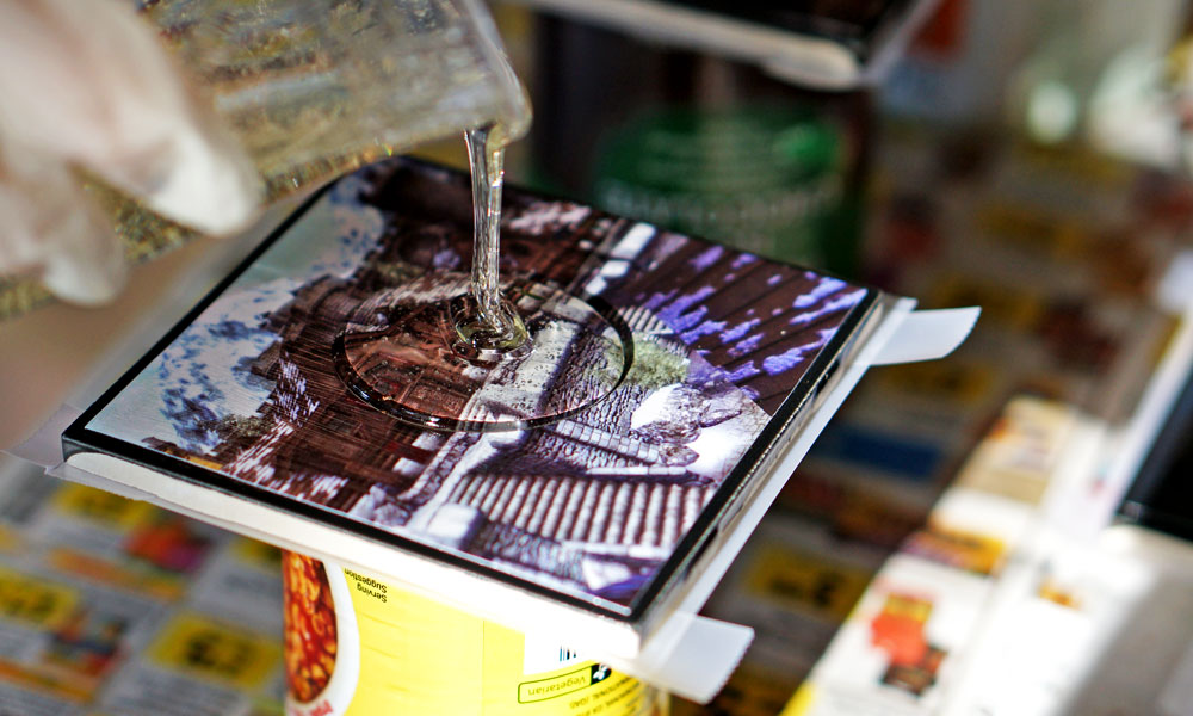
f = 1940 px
- Quick sanity check: the printed photograph @ [517, 476] more than 20 cm out from the camera?
- yes
- For this image, determine the depth of the point at [731, 510]. Report lengths in centimeters.
- 36.4 cm
- I'm checking: the point at [19, 588] further than 20 cm from the camera?
- yes
